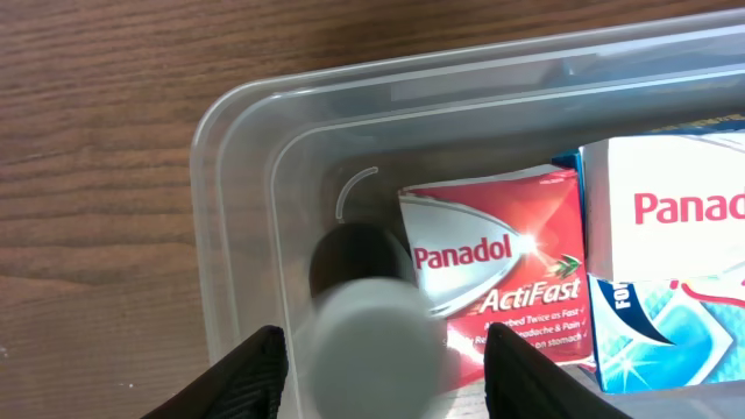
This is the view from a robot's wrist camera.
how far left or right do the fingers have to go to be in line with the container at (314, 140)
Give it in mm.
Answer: 30 millimetres to the left
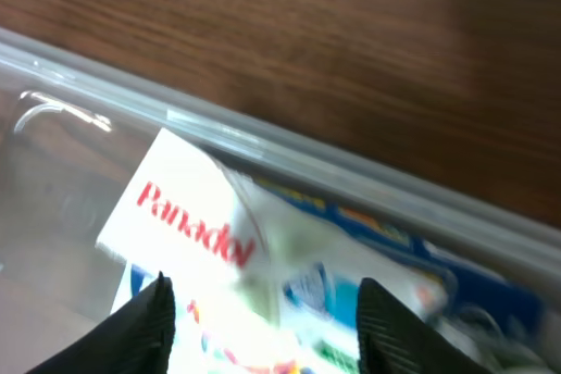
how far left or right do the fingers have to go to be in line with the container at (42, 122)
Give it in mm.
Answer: 129 millimetres to the left
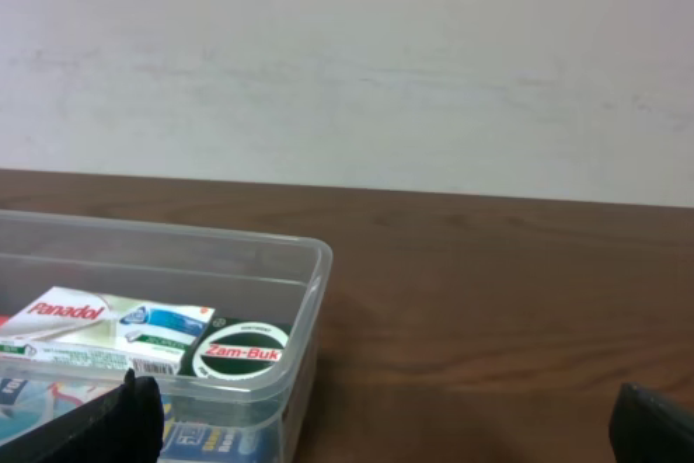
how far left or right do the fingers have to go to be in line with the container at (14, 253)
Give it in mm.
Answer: 265 millimetres to the left
